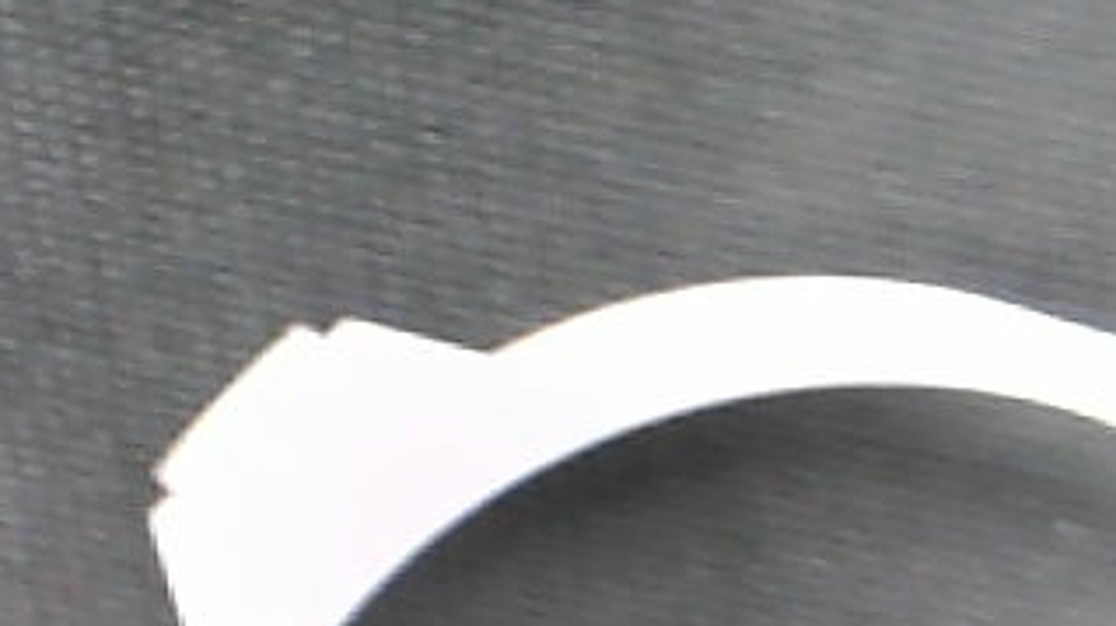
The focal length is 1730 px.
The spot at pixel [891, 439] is 0 mm above the table.
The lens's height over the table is 151 mm.
